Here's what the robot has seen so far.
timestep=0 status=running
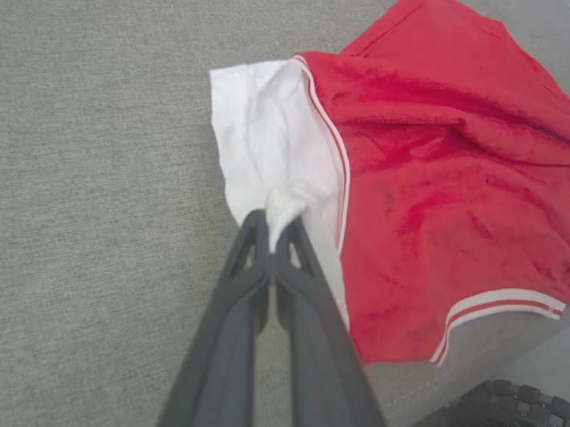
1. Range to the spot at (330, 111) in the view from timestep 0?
Roughly 23.7cm.
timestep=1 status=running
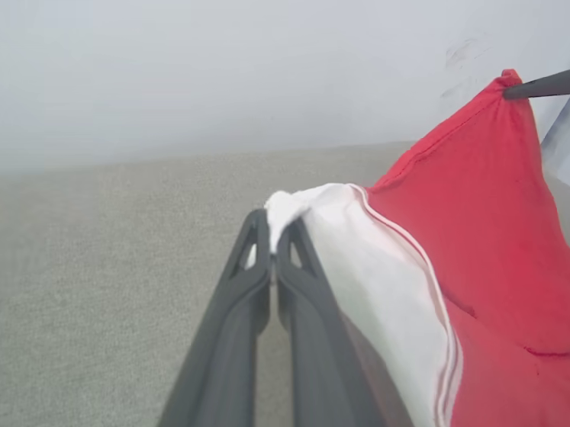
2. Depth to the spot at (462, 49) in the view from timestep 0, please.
Approximately 31.2cm.
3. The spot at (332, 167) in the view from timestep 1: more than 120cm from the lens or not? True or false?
false
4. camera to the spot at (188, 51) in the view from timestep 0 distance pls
Around 23.4cm.
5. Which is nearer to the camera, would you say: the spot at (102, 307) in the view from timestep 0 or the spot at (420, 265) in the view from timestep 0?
I'd say the spot at (102, 307) in the view from timestep 0.
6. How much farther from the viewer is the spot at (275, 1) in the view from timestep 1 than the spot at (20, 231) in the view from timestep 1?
Depth difference is 23.7cm.
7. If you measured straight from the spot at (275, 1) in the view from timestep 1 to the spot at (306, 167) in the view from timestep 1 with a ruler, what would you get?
Looks like 29.1cm.
